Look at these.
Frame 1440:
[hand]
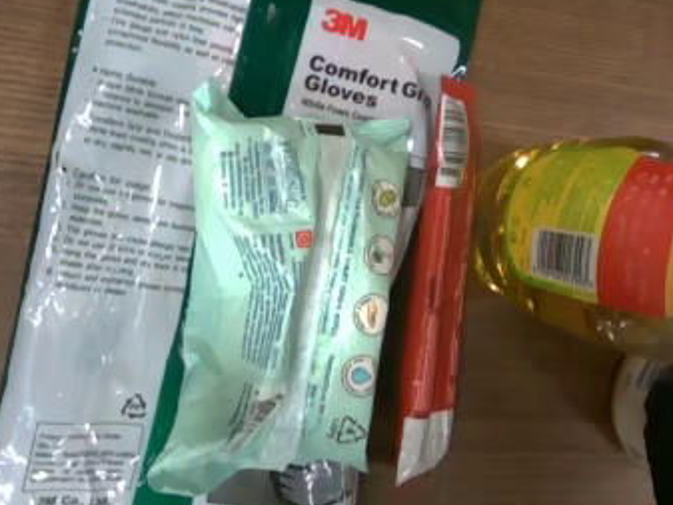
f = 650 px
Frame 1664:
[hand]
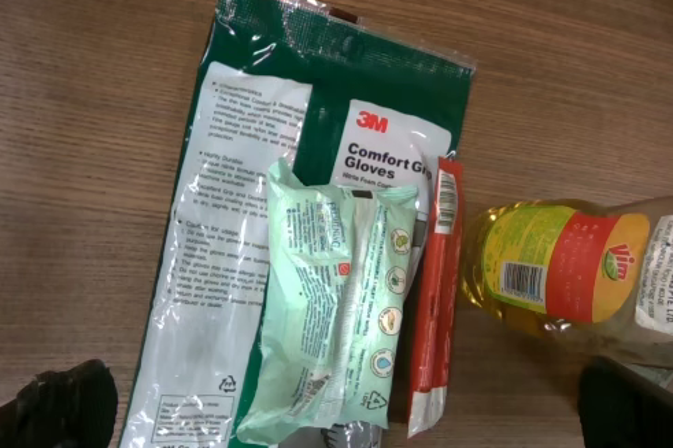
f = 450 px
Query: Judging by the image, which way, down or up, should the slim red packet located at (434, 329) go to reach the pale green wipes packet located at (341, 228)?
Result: Up
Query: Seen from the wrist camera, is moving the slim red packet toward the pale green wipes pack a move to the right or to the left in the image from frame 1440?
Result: Left
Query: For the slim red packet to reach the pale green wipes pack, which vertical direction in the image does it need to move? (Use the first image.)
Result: Up
